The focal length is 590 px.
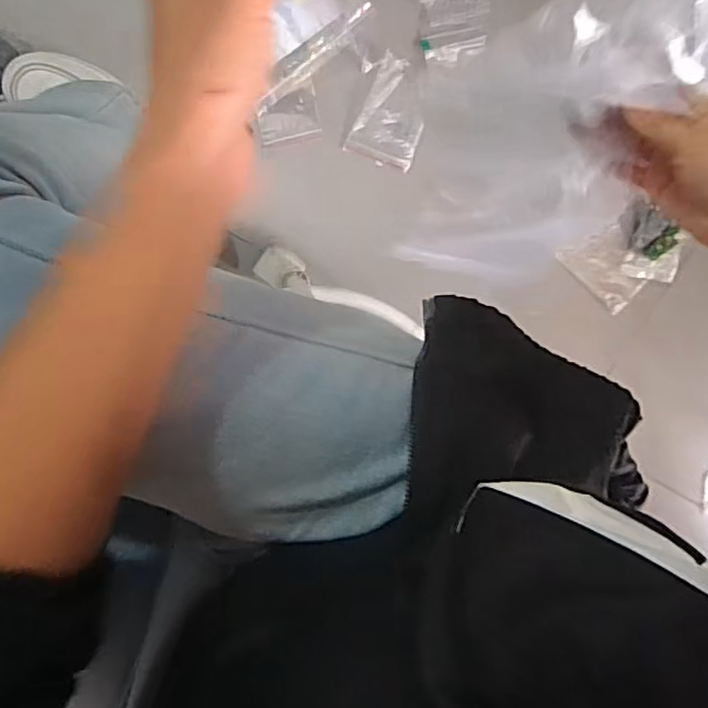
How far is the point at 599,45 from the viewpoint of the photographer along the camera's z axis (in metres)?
0.380

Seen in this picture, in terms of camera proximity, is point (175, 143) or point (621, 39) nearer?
point (175, 143)

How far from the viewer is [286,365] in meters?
0.282

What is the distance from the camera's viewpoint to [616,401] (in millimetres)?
376

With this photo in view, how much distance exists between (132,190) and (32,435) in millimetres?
80

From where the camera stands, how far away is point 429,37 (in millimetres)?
625

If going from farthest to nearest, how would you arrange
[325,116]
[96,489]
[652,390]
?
[652,390] > [325,116] > [96,489]

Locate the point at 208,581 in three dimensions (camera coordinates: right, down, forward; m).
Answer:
(-0.084, 0.121, 0.341)

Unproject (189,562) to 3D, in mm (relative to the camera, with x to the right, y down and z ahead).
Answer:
(-96, 113, 344)

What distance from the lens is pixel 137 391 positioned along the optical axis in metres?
0.196

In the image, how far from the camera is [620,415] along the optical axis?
1.223 feet

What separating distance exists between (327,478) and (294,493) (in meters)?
0.017

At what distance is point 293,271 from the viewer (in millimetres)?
626

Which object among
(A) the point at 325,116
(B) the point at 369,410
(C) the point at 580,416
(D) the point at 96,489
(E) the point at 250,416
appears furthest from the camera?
(A) the point at 325,116

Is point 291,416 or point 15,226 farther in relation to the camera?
point 291,416

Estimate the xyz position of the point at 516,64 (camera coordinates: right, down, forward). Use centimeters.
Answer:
(11.2, -20.7, 41.3)

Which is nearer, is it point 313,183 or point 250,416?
point 250,416

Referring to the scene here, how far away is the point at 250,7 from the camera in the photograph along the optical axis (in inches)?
6.94

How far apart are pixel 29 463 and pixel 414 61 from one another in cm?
59.9

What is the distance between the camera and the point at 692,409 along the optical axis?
2.689ft

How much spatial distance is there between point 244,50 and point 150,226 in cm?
6.8

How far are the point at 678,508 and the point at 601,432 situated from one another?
23.82 inches

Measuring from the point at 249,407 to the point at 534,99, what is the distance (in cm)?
30.8
